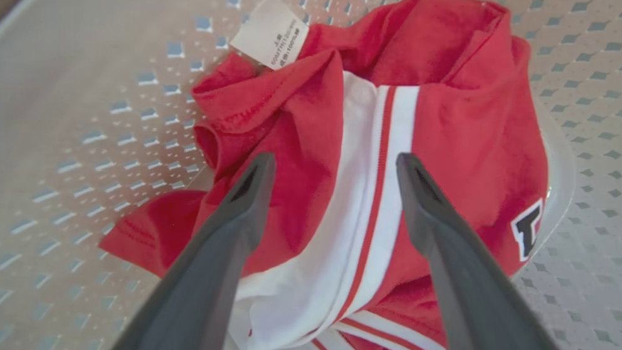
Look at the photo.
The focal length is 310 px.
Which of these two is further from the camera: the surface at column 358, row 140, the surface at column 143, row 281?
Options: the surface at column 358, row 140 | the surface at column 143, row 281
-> the surface at column 143, row 281
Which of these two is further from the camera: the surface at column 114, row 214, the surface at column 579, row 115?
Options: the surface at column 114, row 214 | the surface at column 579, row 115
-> the surface at column 579, row 115
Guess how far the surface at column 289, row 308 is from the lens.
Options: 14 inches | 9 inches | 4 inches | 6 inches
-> 6 inches
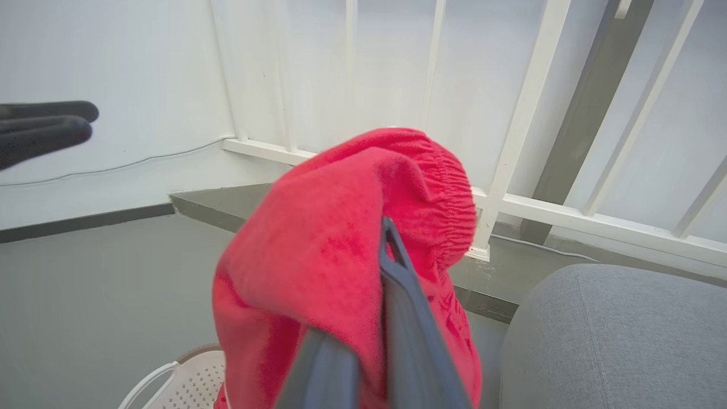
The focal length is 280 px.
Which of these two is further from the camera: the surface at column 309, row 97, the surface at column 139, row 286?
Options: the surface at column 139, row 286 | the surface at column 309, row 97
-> the surface at column 309, row 97
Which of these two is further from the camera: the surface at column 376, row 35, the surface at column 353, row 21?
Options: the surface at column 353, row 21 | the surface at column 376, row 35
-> the surface at column 376, row 35
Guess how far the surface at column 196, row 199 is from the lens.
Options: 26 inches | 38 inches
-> 38 inches
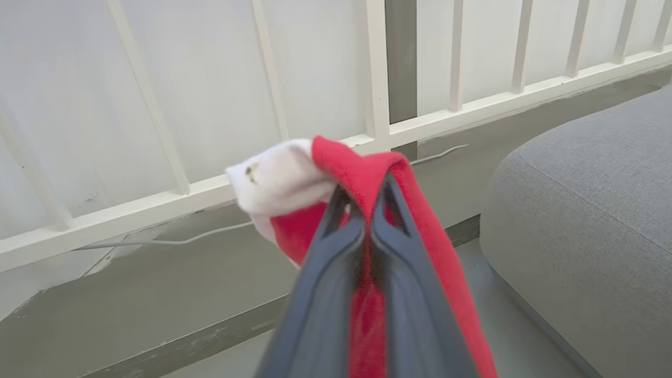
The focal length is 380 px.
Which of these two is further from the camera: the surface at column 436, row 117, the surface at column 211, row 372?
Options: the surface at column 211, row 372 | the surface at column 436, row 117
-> the surface at column 436, row 117
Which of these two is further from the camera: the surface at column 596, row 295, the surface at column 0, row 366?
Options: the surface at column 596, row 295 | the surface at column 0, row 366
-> the surface at column 0, row 366
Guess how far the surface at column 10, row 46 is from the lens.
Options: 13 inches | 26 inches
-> 26 inches
